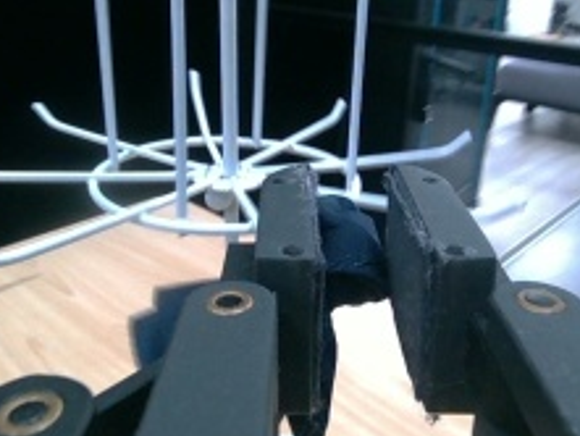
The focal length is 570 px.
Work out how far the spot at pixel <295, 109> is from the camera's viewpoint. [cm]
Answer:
147.9
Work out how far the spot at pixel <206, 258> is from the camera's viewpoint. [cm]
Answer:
56.4
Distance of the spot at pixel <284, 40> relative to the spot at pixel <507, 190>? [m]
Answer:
1.398
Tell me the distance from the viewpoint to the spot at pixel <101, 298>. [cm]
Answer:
50.0
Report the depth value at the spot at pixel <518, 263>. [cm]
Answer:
184.5
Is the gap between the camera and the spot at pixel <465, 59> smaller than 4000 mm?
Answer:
Yes
